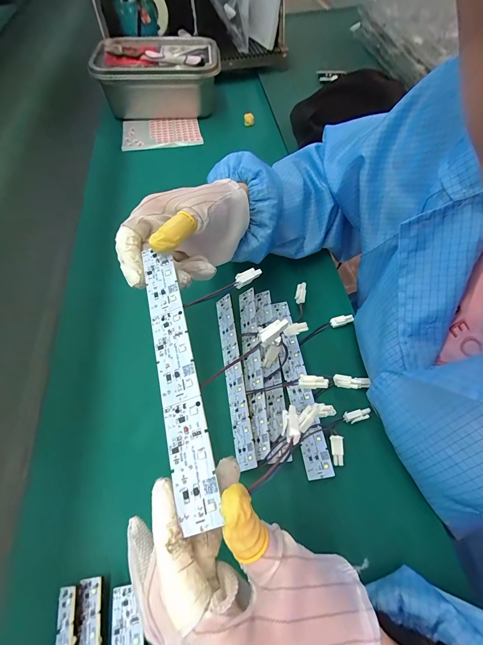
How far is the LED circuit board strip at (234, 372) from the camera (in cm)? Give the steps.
Edges: (220, 298), (248, 470)
Actual span ≈ 18.3 cm
Span in pixels = √((248 - 220)² + (470 - 298)²) = 174 px
Focal length ≈ 300 px
Depth = focal length × actual span / span in pixels = 300 × 18.3 / 174 = 31.6 cm
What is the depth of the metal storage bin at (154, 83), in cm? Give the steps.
Edges: (88, 69), (220, 69)
Actual span ≈ 26.8 cm
Span in pixels = 220 - 88 = 132 px
Depth = focal length × actual span / span in pixels = 300 × 26.8 / 132 = 60.9 cm
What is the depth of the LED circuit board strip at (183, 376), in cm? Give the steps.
Edges: (159, 256), (203, 533)
Actual span ≈ 17.5 cm
Span in pixels = √((203 - 159)² + (533 - 256)²) = 280 px
Depth = focal length × actual span / span in pixels = 300 × 17.5 / 280 = 18.8 cm
